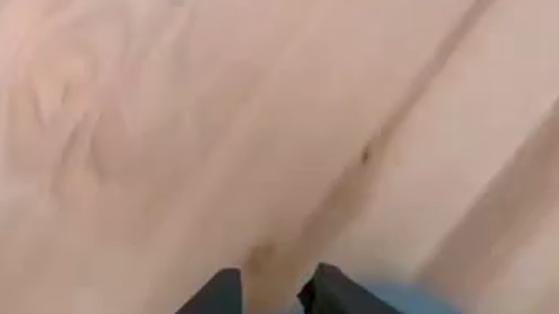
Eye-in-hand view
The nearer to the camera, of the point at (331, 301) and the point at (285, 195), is the point at (331, 301).
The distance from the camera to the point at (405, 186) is 22.1 centimeters.
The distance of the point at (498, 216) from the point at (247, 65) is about 11.8 centimeters.
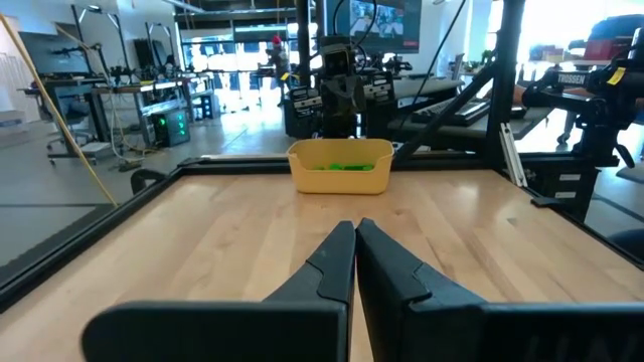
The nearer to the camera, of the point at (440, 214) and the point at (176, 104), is the point at (440, 214).
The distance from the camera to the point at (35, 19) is 378.7 centimeters.
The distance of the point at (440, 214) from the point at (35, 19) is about 522.2 centimeters.
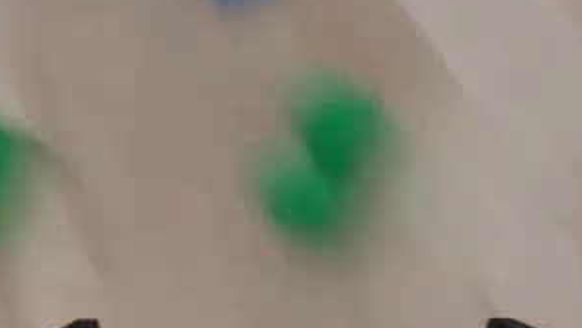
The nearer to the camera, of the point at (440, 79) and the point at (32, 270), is the point at (440, 79).
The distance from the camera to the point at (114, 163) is 33.2 centimeters.
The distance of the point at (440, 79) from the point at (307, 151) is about 6.4 centimeters.
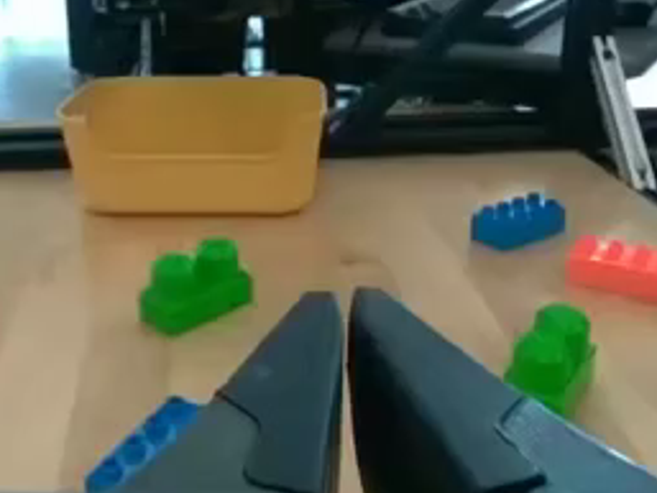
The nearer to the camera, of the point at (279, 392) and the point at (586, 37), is the point at (279, 392).
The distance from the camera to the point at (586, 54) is 77.4 centimeters.
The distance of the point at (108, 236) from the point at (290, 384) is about 54.4 centimeters.
